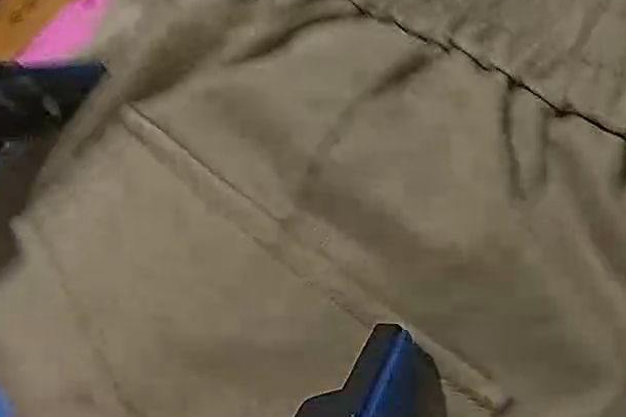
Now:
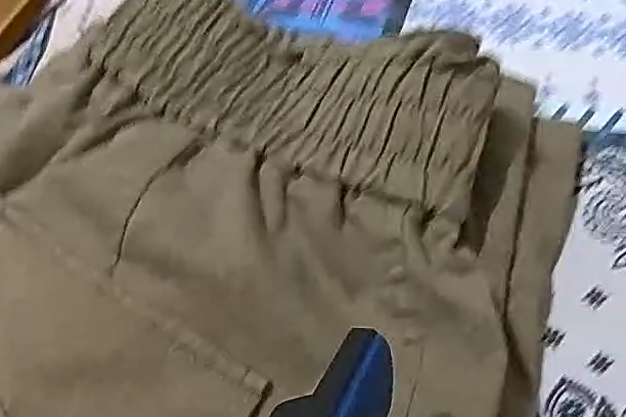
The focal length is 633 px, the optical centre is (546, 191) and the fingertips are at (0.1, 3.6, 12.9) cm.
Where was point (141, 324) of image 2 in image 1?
[327, 300]
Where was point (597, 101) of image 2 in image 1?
out of view
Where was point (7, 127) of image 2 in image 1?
[157, 19]
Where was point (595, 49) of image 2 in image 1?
out of view
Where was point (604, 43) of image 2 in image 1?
out of view
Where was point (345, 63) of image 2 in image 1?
out of view
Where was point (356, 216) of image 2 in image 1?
out of view
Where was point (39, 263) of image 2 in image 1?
[184, 201]
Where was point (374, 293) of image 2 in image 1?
out of view
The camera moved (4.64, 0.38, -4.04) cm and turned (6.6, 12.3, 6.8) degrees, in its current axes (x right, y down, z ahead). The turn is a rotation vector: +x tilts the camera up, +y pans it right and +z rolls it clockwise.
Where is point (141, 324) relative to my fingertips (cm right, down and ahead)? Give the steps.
In image 1: (327, 300)
Lens distortion: too large to triangulate
Depth: about 14.3 cm
Right of the camera: about -10.9 cm
Down from the camera: about 3.6 cm
Offset = (right, down, depth) - fingertips = (-10.9, 3.6, 14.3) - (0.1, 3.6, 12.9) = (-11.0, 0.0, 1.4) cm
Is that point where the fingertips would close? no
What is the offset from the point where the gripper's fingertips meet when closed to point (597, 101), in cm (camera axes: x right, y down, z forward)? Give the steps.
In image 1: out of view, so can't triangulate
Depth: about 23.1 cm
Right of the camera = (x - centre x) * depth / focal length = (597 - 546) * 23.1 / 633 = 1.9 cm
Down from the camera = (y - centre y) * depth / focal length = (101 - 191) * 23.1 / 633 = -3.3 cm
Offset = (right, down, depth) - fingertips = (1.9, -3.3, 23.1) - (0.1, 3.6, 12.9) = (1.8, -6.9, 10.2) cm
Is that point where the fingertips would close? no
